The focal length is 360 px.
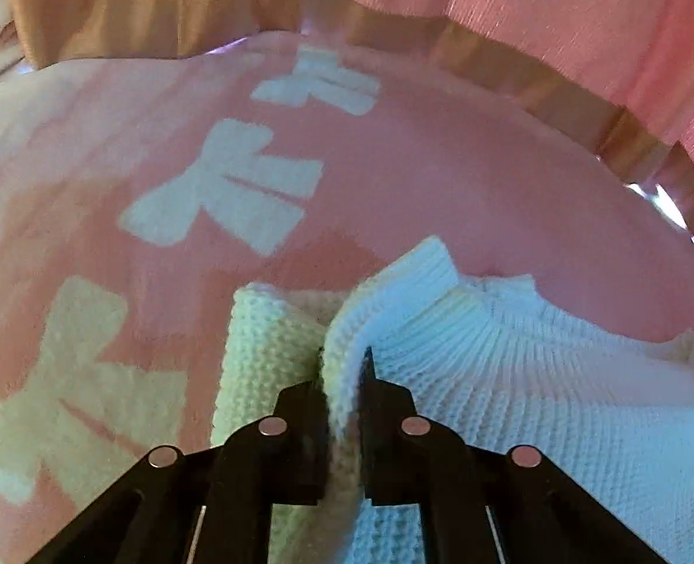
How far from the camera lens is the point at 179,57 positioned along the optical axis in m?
0.251

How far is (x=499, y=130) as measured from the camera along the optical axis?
0.964ft

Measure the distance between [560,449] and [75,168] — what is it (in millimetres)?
294

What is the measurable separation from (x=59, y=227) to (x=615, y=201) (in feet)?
1.489

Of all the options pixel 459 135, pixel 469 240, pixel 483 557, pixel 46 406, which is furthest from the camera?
pixel 459 135

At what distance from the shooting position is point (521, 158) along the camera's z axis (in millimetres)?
274

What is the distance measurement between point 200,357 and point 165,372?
0.051ft

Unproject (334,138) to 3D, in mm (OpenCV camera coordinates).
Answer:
(-8, -95, 227)

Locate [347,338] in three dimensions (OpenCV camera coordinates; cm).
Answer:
(0.0, 1.8, 11.2)

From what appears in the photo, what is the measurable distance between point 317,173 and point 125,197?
111 millimetres

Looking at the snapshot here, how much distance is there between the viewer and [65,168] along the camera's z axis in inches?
6.38

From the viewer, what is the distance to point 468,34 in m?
0.250

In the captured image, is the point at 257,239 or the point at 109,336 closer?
the point at 109,336

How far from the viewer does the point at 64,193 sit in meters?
0.153

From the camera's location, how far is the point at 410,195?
0.212 metres

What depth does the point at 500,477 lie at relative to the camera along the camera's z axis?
0.068 metres

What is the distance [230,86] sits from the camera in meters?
0.239

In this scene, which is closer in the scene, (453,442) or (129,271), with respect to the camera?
(453,442)

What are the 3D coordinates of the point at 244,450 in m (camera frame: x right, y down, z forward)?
(-0.022, 0.037, 0.071)

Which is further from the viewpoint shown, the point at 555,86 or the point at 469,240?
the point at 555,86

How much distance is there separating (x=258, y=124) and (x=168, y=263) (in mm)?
121

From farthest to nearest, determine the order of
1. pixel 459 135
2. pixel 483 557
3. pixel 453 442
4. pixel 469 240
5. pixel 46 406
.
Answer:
pixel 459 135 → pixel 469 240 → pixel 46 406 → pixel 453 442 → pixel 483 557

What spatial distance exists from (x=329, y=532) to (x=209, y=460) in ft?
0.128
